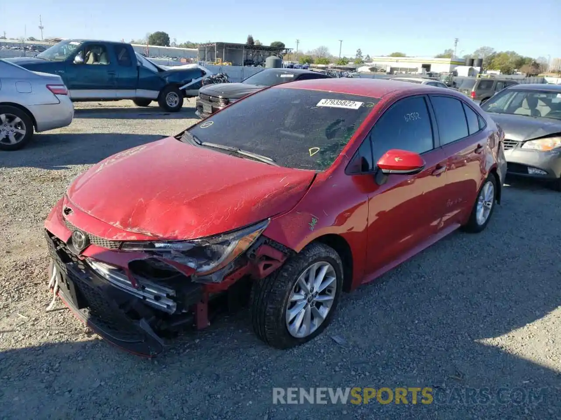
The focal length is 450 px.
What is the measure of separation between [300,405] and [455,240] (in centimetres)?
319

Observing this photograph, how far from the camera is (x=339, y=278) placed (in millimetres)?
3146

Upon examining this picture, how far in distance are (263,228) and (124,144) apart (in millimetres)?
6844

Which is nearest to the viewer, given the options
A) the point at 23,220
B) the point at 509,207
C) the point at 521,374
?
the point at 521,374

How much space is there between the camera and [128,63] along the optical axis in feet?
41.7

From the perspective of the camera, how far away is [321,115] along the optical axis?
142 inches

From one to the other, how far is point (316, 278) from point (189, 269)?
2.96ft

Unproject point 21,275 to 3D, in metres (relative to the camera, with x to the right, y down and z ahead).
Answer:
(-2.08, 0.53, 3.62)

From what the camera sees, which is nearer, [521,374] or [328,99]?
[521,374]

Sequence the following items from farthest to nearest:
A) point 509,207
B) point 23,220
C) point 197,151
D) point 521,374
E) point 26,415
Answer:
point 509,207, point 23,220, point 197,151, point 521,374, point 26,415

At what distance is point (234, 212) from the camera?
8.62 ft

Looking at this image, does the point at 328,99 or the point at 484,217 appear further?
the point at 484,217

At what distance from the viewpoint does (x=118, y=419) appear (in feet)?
7.73

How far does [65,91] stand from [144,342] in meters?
6.94

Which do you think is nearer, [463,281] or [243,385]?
[243,385]

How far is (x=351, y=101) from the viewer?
12.0 feet

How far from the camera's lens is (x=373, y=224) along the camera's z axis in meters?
3.31

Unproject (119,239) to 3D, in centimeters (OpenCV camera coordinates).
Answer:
(-91, 17, 255)

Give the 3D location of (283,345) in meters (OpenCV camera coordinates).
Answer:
(0.02, 0.88, 2.92)

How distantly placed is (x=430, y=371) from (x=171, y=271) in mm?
1767

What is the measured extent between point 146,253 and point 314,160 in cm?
136

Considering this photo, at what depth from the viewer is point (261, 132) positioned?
3643 millimetres

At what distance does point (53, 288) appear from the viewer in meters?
3.06
